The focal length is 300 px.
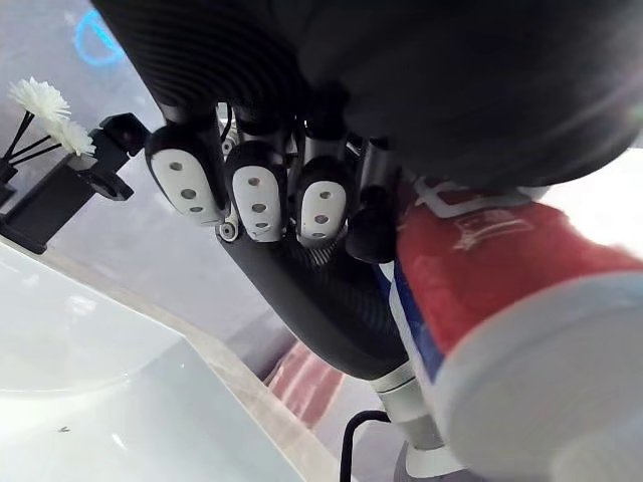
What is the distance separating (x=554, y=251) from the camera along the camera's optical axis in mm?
63

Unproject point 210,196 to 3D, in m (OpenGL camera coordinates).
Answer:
(-0.039, 0.017, -0.099)

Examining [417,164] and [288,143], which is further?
[288,143]

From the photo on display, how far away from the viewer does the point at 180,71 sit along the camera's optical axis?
6.5 cm

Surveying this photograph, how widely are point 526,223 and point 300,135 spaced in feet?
0.223

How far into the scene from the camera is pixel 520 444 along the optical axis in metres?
0.067

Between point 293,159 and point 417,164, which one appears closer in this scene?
point 417,164

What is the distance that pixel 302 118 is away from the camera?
0.088 metres

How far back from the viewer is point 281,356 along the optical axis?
83.7cm

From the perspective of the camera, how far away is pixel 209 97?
7.4cm

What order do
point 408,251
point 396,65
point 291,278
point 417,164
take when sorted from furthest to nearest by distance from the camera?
point 291,278 → point 408,251 → point 417,164 → point 396,65

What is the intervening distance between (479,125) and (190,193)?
0.275 ft

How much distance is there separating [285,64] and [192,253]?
64.1 centimetres

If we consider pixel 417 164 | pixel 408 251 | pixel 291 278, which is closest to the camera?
pixel 417 164

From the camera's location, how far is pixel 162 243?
1.933 ft

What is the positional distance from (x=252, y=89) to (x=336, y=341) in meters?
0.119

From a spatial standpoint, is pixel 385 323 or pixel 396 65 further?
pixel 385 323

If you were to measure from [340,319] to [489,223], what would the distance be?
9.2cm

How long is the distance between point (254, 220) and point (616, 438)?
0.114 meters

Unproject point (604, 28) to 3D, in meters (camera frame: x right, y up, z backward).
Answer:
(0.035, 0.028, -0.037)

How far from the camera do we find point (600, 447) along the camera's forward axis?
0.065m

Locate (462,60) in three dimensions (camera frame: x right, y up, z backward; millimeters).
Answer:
(20, 28, -44)

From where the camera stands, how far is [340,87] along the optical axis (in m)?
0.057
